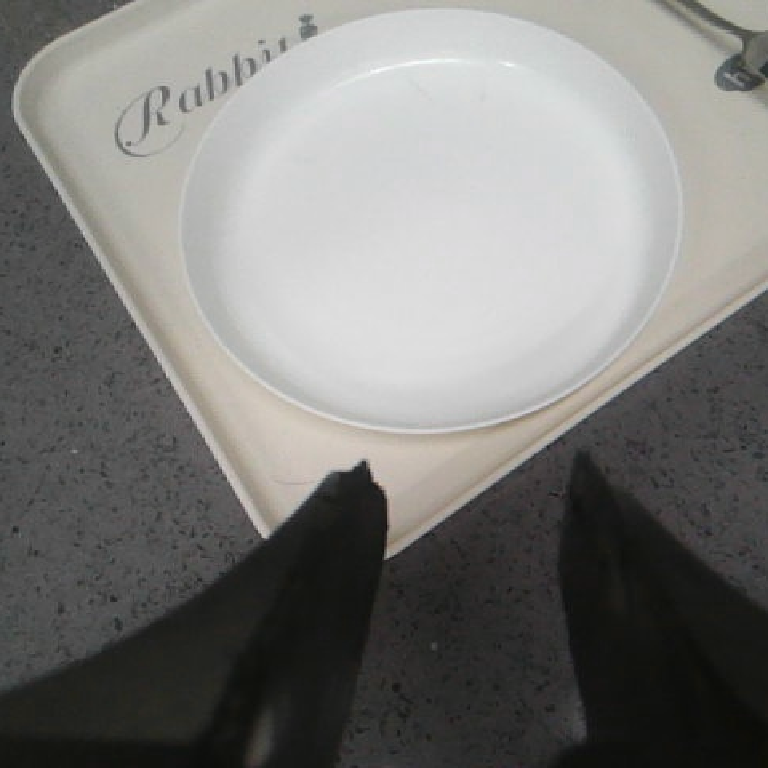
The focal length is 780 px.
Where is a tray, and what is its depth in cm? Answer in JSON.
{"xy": [116, 103], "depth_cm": 34.0}
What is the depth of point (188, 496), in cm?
26.9
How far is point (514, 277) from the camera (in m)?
0.297
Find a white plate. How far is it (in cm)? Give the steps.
Position in the image: (429, 223)
Edges: (181, 220), (680, 220)
Size in the image = 680 - 181 = 499 px
Physical size ≈ 18.4 cm
Depth = focal length × physical size / size in the image = 780 × 18.4 / 499 = 28.8 cm
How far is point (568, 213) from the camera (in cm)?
30.7
